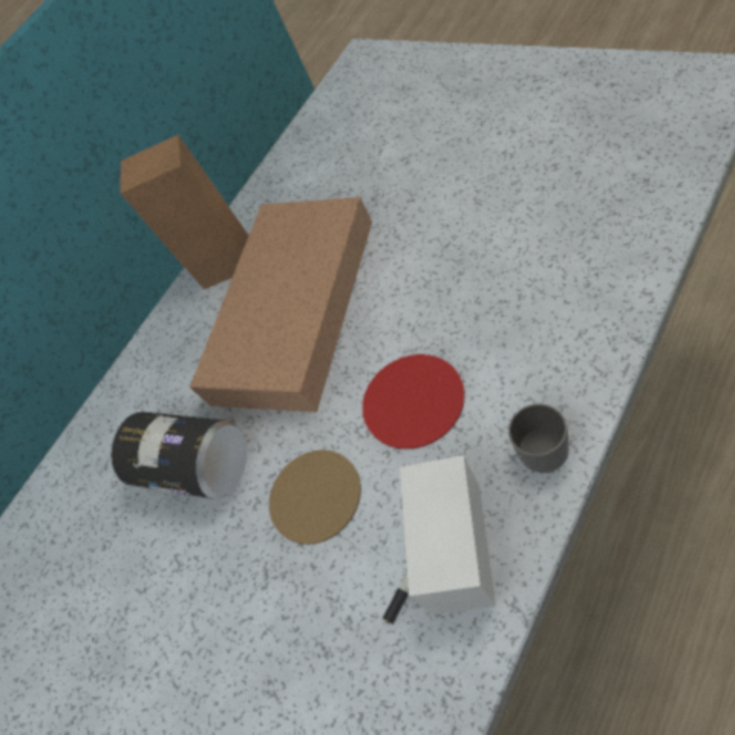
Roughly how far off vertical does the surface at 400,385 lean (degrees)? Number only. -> 90
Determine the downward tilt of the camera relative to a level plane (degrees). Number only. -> 52
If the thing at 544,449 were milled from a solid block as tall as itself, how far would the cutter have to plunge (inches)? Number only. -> 1.5
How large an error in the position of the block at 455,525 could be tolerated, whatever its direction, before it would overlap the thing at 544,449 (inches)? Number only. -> 1.5
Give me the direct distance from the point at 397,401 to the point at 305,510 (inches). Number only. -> 5.2
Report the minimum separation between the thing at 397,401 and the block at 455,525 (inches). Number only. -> 1.8
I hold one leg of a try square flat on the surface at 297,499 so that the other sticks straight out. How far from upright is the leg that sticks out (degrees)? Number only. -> 0
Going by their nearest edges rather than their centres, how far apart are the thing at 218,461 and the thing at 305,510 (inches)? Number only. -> 1.4
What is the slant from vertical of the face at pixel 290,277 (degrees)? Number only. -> 90
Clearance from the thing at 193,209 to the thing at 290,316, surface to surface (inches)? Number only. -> 0.3
